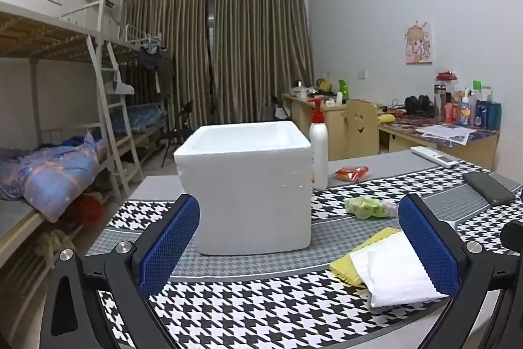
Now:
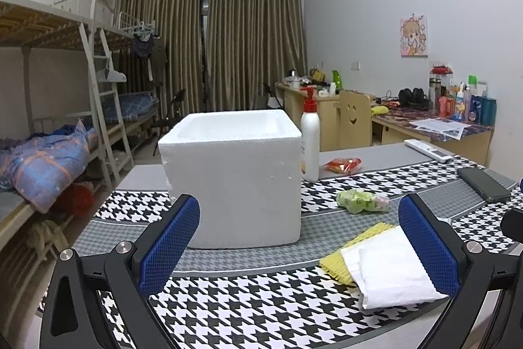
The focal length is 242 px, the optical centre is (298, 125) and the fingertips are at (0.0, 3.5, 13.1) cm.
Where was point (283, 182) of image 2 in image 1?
[294, 190]
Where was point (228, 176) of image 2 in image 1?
[241, 185]
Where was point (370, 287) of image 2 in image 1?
[378, 287]
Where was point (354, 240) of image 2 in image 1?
[362, 244]
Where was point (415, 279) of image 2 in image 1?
[422, 279]
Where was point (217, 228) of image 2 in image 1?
[231, 235]
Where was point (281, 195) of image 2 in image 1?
[292, 202]
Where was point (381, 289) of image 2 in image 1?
[389, 288]
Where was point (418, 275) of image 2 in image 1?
[423, 275]
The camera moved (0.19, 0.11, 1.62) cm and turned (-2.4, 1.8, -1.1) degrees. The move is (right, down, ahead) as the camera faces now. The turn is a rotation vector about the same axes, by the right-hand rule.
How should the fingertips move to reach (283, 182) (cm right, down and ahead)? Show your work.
Match in image 1: (294, 190)
Lens distortion: small
Without the rotation = (294, 190) rotated by (2.4, -1.8, 1.1) degrees = (285, 179)
Shift in y = 179 - 182 = -3 px, too small to triangulate
Estimated depth ~ 28.5 cm
Right of the camera ~ -1.8 cm
Down from the camera ~ 6.9 cm
From the fingertips = (right, down, depth) - fingertips = (-1.8, 6.9, 28.5) - (0.0, 3.5, 13.1) = (-1.8, 3.4, 15.4) cm
Between the fingers? no
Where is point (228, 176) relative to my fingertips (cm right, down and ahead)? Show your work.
Match in image 1: (241, 185)
Lens distortion: small
Without the rotation = (241, 185) rotated by (2.4, -1.8, 1.1) degrees = (232, 174)
Shift in x = 232 - 228 = 4 px, too small to triangulate
Estimated depth ~ 26.9 cm
Right of the camera ~ -8.2 cm
Down from the camera ~ 5.9 cm
From the fingertips = (right, down, depth) - fingertips = (-8.2, 5.9, 26.9) - (0.0, 3.5, 13.1) = (-8.2, 2.4, 13.8) cm
Between the fingers? no
